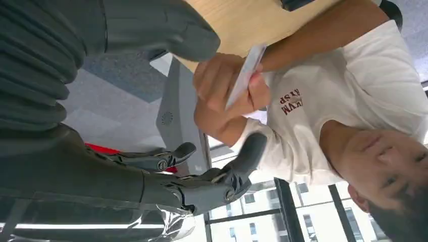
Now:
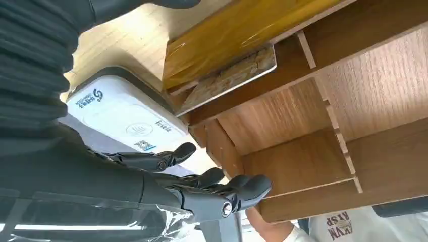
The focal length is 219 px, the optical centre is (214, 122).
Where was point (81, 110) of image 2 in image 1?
out of view
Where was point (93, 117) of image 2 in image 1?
out of view
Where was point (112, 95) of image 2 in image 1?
out of view
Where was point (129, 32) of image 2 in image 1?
out of view
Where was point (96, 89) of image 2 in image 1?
out of view
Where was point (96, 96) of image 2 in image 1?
out of view
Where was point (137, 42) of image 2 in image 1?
out of view
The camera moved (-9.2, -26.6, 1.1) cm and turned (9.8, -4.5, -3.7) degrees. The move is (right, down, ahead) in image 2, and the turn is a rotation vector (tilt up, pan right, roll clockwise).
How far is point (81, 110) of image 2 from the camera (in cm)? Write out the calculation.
Same point in image 1: out of view, so can't triangulate
Depth ≈ 22.5 cm
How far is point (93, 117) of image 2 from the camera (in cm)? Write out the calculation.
Same point in image 1: out of view, so can't triangulate
Depth ≈ 23.4 cm
